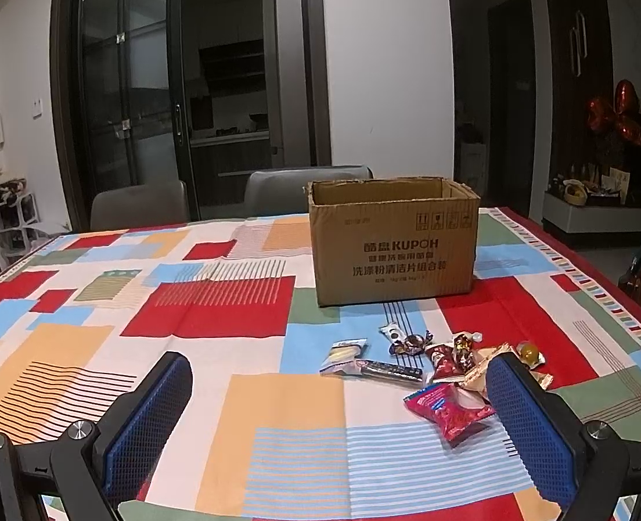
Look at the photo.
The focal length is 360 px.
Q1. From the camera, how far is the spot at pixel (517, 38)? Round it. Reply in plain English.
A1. Seen from the camera, the spot at pixel (517, 38) lies at a depth of 236 centimeters.

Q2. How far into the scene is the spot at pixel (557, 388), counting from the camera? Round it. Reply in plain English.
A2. The depth of the spot at pixel (557, 388) is 30 centimeters.

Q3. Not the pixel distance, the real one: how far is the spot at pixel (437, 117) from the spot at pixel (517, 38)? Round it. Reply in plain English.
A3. Taking depth into account, the spot at pixel (437, 117) and the spot at pixel (517, 38) are 197 centimeters apart.

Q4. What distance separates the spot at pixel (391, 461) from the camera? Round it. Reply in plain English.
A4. The distance between the lens and the spot at pixel (391, 461) is 27 centimeters.

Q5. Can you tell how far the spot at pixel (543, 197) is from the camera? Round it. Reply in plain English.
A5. The spot at pixel (543, 197) appears at a camera distance of 244 centimeters.

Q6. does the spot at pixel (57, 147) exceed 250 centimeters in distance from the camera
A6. nope

